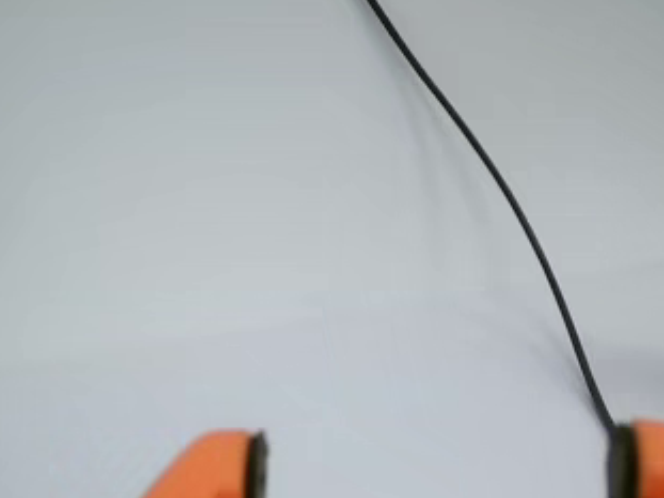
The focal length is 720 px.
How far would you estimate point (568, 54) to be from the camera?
1.896ft

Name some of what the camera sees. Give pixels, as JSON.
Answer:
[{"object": "black cable", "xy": [451, 107]}]

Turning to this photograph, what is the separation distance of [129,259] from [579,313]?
1.125ft

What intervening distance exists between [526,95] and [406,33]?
11.9cm

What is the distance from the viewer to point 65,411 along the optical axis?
408mm

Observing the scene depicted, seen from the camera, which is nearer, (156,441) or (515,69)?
(156,441)

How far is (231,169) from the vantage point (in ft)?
1.589

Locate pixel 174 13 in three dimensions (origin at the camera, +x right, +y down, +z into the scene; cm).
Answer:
(-9.5, -14.2, 44.6)

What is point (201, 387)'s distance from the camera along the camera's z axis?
0.437m

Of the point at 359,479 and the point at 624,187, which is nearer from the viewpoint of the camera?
the point at 359,479

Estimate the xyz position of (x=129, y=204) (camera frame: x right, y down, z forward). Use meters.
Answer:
(-0.128, -0.028, 0.461)

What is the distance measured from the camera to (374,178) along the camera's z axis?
1.748 feet

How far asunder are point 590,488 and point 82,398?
282 millimetres

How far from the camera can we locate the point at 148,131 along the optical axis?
0.456 metres

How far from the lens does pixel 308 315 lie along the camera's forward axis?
535 millimetres

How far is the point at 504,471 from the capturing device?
1.201 feet

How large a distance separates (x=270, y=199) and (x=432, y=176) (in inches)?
5.19

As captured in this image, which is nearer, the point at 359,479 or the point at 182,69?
the point at 359,479
